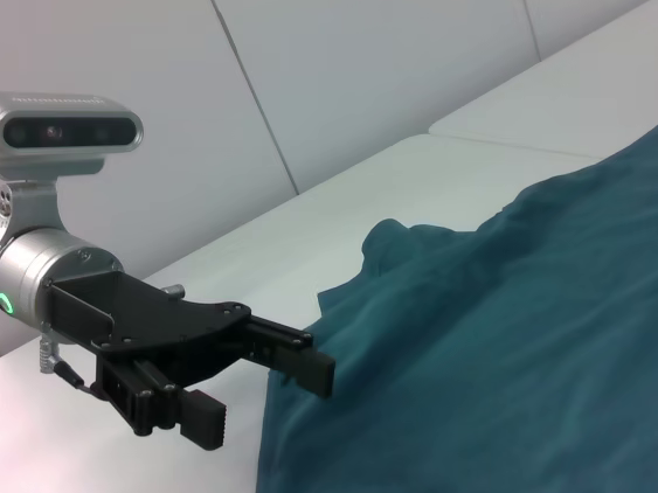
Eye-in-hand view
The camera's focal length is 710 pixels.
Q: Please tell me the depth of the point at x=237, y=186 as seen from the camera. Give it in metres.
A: ~0.89 m
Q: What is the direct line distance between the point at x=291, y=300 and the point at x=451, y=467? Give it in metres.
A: ~0.28 m
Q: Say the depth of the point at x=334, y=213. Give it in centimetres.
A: ~77 cm
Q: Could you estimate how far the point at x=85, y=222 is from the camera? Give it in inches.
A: ~33 in
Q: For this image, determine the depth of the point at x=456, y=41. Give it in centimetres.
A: ~93 cm
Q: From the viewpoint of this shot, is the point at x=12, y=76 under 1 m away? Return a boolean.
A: True
